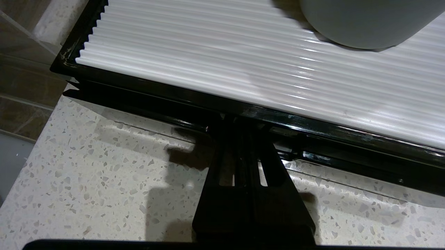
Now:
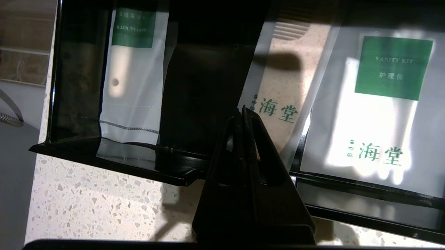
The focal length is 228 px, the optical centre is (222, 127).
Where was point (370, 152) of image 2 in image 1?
out of view
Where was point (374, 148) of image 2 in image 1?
out of view
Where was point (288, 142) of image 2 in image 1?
out of view
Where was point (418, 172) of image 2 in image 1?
out of view
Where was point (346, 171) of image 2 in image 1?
out of view
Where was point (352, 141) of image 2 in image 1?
out of view
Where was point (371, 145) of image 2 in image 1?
out of view
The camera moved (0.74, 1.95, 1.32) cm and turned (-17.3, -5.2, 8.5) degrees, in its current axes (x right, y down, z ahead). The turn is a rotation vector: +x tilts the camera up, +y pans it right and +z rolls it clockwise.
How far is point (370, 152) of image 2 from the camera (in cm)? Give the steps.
Match in image 1: out of view, so can't triangulate
Depth by eye ≈ 11.5 cm
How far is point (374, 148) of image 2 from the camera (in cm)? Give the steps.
Match in image 1: out of view, so can't triangulate
Depth by eye ≈ 11.5 cm
